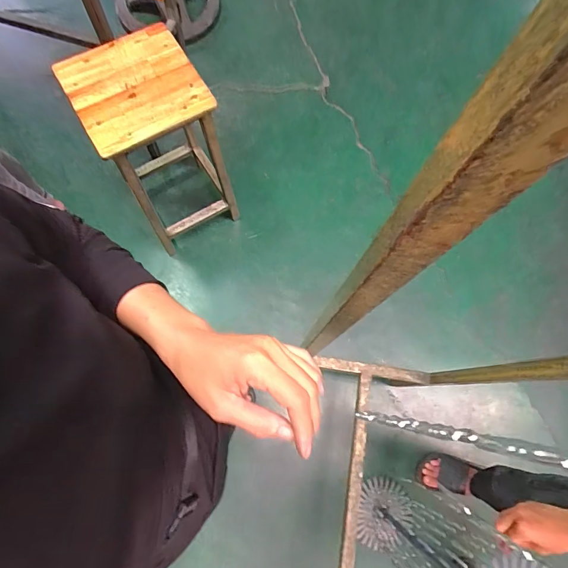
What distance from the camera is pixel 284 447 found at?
1.412 m

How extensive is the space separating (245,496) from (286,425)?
1.301 m

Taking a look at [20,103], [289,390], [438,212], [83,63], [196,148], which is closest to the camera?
[438,212]

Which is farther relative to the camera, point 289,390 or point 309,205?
point 309,205

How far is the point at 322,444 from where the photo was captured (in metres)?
1.418

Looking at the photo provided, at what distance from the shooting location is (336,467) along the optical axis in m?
1.377

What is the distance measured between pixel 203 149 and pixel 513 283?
133.2cm

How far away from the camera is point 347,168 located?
1.651 meters

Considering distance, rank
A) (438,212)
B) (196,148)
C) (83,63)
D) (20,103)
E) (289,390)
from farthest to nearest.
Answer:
(20,103) > (196,148) > (83,63) > (289,390) > (438,212)

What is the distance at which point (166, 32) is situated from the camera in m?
0.967

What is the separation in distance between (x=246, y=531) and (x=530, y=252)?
5.051 feet

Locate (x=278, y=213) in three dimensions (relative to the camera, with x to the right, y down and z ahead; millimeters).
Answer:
(-21, -298, 1612)

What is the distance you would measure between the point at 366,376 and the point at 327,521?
62.5cm

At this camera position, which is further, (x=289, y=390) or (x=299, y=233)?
(x=299, y=233)

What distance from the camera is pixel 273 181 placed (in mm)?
1670

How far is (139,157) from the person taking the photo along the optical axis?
5.197 feet

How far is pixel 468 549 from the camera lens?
71.2cm

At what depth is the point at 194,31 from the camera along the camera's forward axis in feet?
5.632

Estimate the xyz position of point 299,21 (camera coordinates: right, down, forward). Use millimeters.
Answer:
(75, -1296, 1893)

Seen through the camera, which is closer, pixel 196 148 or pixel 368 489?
pixel 368 489

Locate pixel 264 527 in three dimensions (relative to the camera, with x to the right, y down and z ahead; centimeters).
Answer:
(-7.0, 85.4, 134.4)

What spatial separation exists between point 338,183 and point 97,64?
0.979 metres

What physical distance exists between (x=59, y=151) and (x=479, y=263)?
1.843 metres
